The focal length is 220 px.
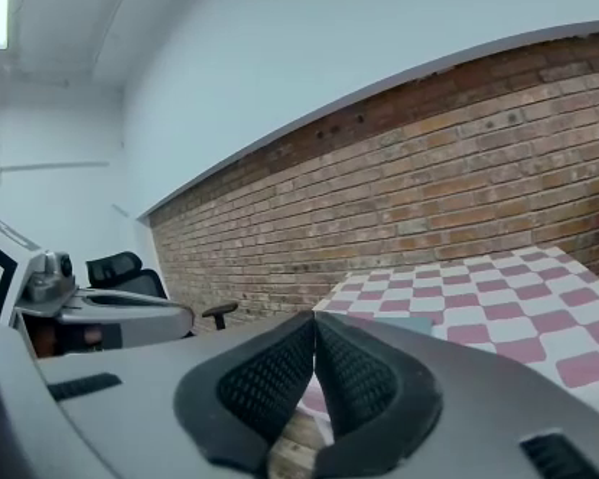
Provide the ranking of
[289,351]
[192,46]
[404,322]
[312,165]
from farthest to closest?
[192,46] > [312,165] > [404,322] > [289,351]

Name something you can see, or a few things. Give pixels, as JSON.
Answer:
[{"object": "table", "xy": [528, 295]}, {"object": "notebook", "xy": [404, 323]}]

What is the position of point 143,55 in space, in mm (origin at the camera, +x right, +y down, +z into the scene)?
(-1719, -1860, 1548)

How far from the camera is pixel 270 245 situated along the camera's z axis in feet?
3.968

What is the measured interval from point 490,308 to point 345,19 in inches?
40.60

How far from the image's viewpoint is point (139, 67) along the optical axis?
64.43 inches

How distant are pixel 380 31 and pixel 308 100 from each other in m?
0.371

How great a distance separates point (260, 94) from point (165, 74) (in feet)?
4.032

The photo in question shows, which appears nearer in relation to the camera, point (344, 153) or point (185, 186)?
point (344, 153)

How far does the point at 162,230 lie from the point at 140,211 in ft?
1.062

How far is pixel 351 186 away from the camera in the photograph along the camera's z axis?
34.00 inches

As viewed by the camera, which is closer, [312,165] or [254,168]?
[312,165]

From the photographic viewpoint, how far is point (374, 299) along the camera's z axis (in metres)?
0.658

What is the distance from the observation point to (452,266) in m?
0.674

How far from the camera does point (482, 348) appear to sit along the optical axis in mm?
312

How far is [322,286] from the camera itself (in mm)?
1069

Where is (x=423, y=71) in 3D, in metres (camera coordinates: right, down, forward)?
(0.409, -0.542, 0.520)

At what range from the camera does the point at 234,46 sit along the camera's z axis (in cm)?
87.1
